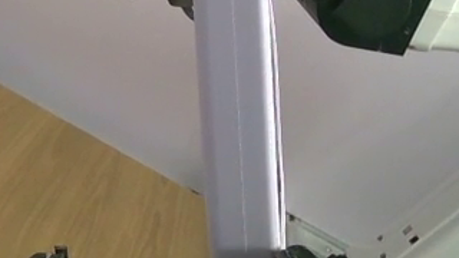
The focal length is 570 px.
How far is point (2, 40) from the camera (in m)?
0.780
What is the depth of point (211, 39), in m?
0.087
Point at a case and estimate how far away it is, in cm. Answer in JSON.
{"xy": [231, 92], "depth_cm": 8.6}
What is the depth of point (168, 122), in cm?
79.3
